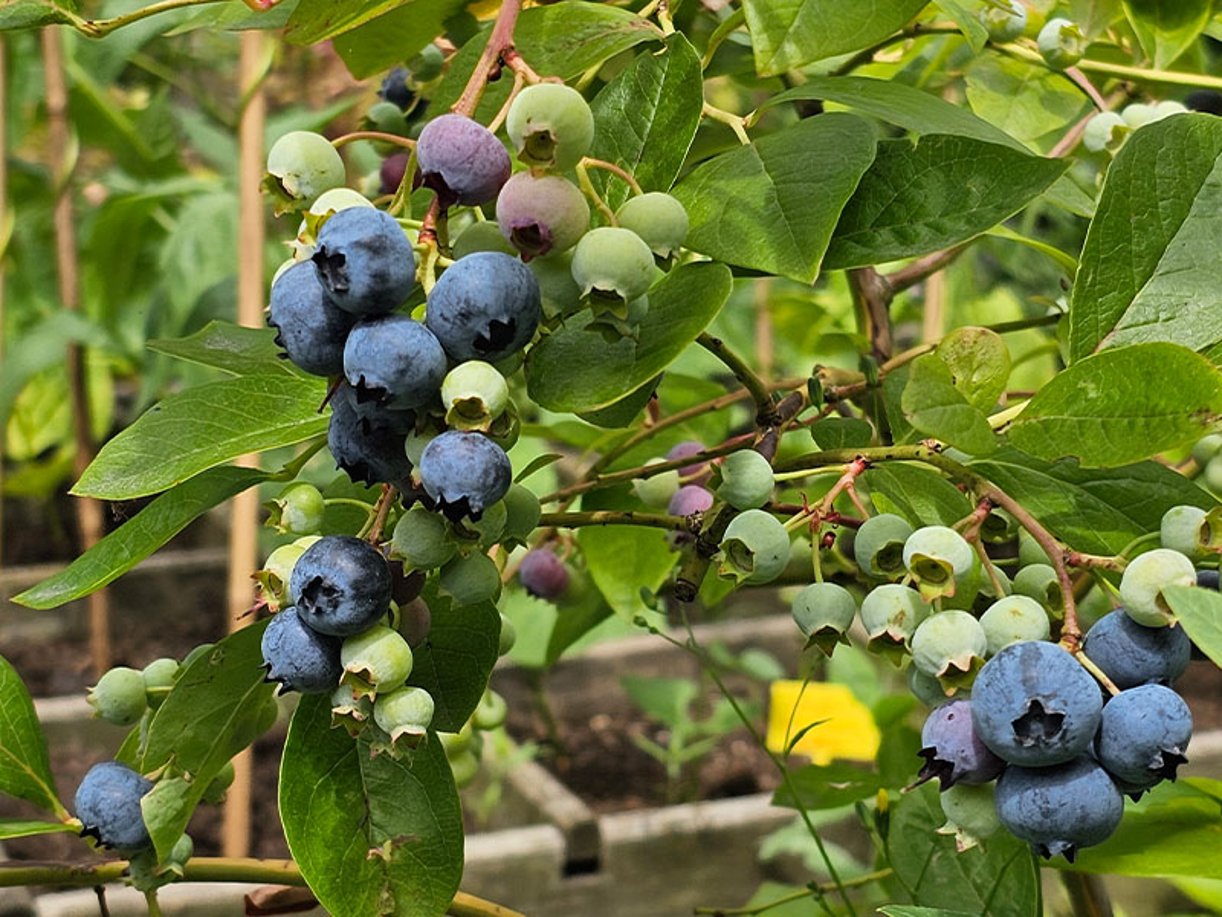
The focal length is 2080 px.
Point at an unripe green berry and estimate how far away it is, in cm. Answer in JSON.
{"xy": [550, 126], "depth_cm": 24.7}
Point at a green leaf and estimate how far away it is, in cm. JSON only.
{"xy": [141, 535], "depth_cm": 28.6}
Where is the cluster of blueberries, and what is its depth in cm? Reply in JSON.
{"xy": [1022, 677], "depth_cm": 24.2}
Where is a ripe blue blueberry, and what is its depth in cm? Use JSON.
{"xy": [1036, 705], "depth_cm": 24.1}
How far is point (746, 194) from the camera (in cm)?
28.2
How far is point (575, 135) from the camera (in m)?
0.249
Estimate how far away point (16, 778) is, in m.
0.340
